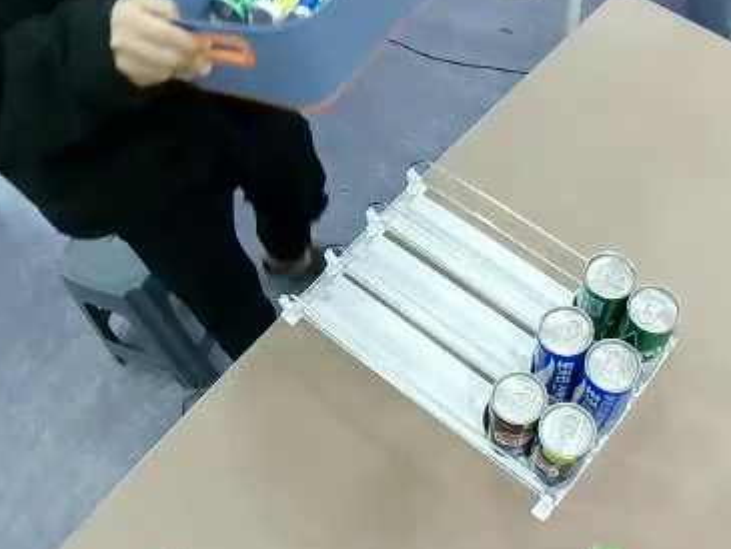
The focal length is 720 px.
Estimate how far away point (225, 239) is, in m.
1.149
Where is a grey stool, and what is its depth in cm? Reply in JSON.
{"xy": [107, 277], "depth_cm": 146.8}
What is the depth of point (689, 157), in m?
0.879
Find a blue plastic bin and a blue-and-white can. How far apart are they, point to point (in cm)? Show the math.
Blue plastic bin: pixel (293, 63), depth ≈ 60.4 cm
Blue-and-white can: pixel (565, 337), depth ≈ 64.1 cm
Gap across the image ≈ 34.6 cm
Depth gap = 64.1 - 60.4 = 3.7 cm
Straight-line distance = sqrt(gap across the image^2 + depth gap^2) = sqrt(34.6^2 + 3.7^2) = 34.8 cm
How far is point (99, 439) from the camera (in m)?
1.772
